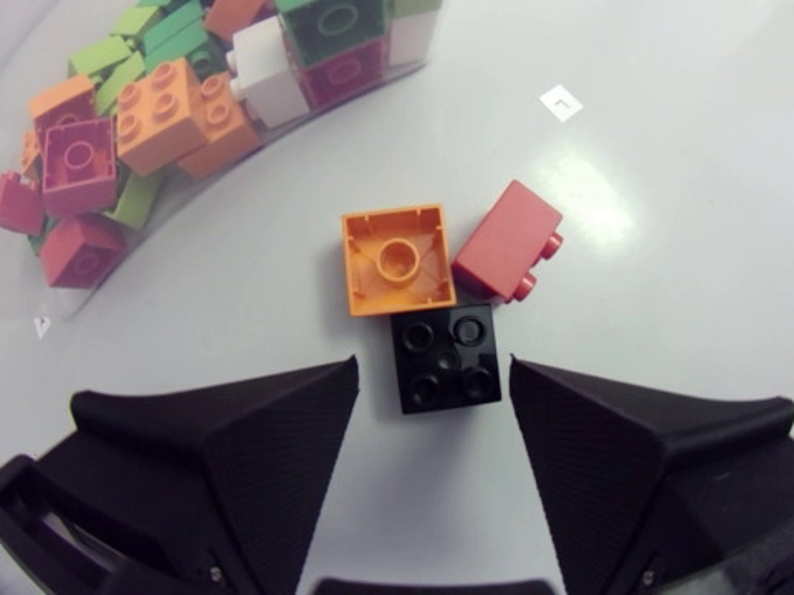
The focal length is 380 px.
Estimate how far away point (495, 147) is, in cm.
14.3
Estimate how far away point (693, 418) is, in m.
0.044
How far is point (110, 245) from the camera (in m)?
0.108
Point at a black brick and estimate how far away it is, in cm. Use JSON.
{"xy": [445, 359], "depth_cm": 11.2}
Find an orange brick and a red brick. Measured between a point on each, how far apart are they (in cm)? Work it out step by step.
Orange brick: at (401, 260), depth ≈ 11.7 cm
Red brick: at (507, 242), depth ≈ 10.5 cm
Difference in the image plane ≈ 3.1 cm
Depth difference = 11.7 − 10.5 = 1.2 cm
Straight-line distance = √(difference in the image plane² + depth difference²) = √(3.1² + 1.2²) = 3.3 cm
